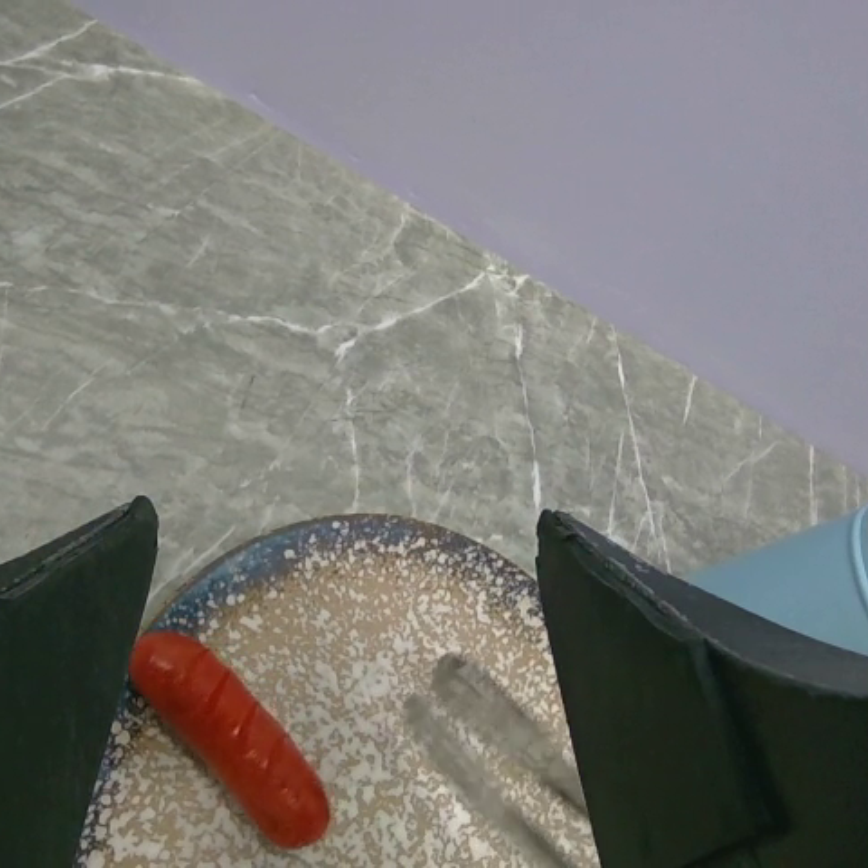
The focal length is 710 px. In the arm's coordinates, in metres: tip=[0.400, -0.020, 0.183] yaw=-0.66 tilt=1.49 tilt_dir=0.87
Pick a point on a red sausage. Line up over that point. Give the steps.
Red sausage: at (190, 688)
Spot straight below the gripper: (166, 675)
Offset right in the picture ≈ 0.009 m
Offset up in the picture ≈ -0.003 m
Picture right, in the arm's axes = (cos(yaw), sin(yaw)) = (cos(-0.66), sin(-0.66)) = (0.790, -0.613)
Picture up, in the arm's axes = (-sin(yaw), cos(yaw)) = (0.613, 0.790)
Move = offset right × picture right + offset up × picture up = 0.009 × (0.790, -0.613) + (-0.003) × (0.613, 0.790) = (0.005, -0.008) m
Target = tip + move = (0.400, -0.020) + (0.005, -0.008) = (0.405, -0.028) m
Distance to move = √(0.005² + (-0.008)²) = 0.009 m
Lined up before the move (within 0.02 m)? 0.009 < 0.02, so yes
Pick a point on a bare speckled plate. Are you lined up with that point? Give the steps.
Bare speckled plate: at (331, 613)
Spot straight below the gripper: (166, 675)
Offset right in the picture ≈ 0.073 m
Offset up in the picture ≈ 0.044 m
Picture right, in the arm's axes = (cos(yaw), sin(yaw)) = (cos(-0.66), sin(-0.66)) = (0.790, -0.613)
Picture up, in the arm's axes = (-sin(yaw), cos(yaw)) = (0.613, 0.790)
Move = offset right × picture right + offset up × picture up = 0.073 × (0.790, -0.613) + 0.044 × (0.613, 0.790) = (0.085, -0.010) m
Target = tip + move = (0.400, -0.020) + (0.085, -0.010) = (0.485, -0.030) m
Distance to move = √(0.085² + (-0.010)²) = 0.086 m
Lined up (within 0.02 m)? 0.086 ≥ 0.02, so no
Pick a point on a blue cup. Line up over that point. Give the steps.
Blue cup: at (863, 583)
Spot straight below the gripper: (166, 675)
Offset right in the picture ≈ 0.265 m
Offset up in the picture ≈ 0.054 m
Picture right, in the arm's axes = (cos(yaw), sin(yaw)) = (cos(-0.66), sin(-0.66)) = (0.790, -0.613)
Picture up, in the arm's axes = (-sin(yaw), cos(yaw)) = (0.613, 0.790)
Move = offset right × picture right + offset up × picture up = 0.265 × (0.790, -0.613) + 0.054 × (0.613, 0.790) = (0.242, -0.120) m
Target = tip + move = (0.400, -0.020) + (0.242, -0.120) = (0.642, -0.140) m
Distance to move = √(0.242² + (-0.120)²) = 0.270 m
Lined up before the move (within 0.02 m)? 0.270 ≥ 0.02, so no
